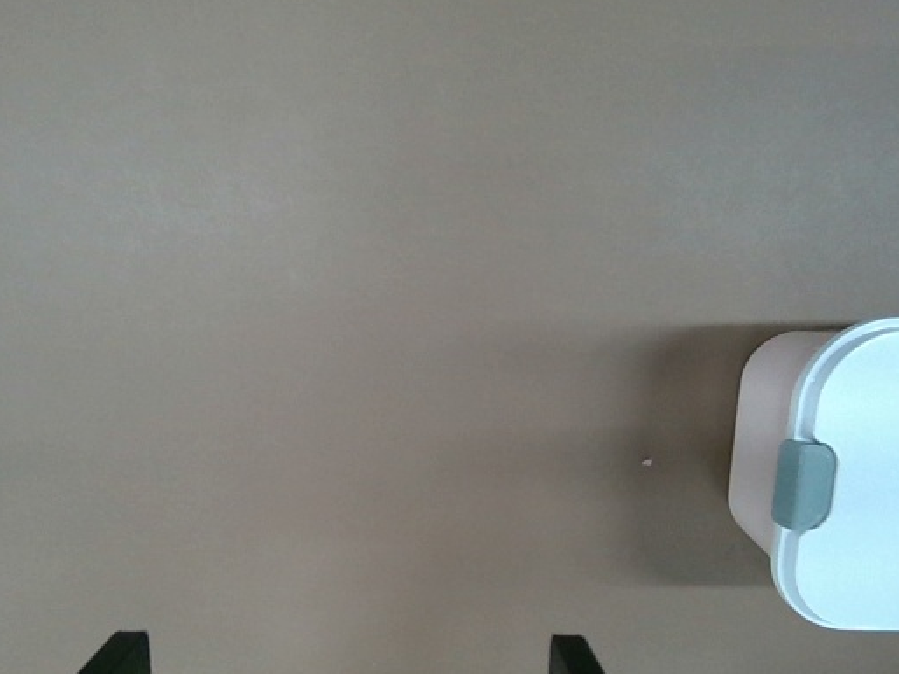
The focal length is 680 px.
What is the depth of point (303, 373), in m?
0.631
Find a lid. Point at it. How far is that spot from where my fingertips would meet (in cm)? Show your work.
Where the fingertips would meet: pixel (349, 672), depth ~ 16.4 cm
Lid: pixel (859, 512), depth ~ 48.7 cm
Forward = object depth - fingertip depth = 48.7 - 16.4 = 32.3 cm
Right of the fingertips ~ 34.9 cm
Down from the fingertips ~ 0.8 cm
Distance = sqrt(forward**2 + right**2 + down**2) = sqrt(32.3**2 + 34.9**2 + 0.8**2) = 47.6 cm
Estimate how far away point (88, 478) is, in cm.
65.6
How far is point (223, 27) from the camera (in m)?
0.566
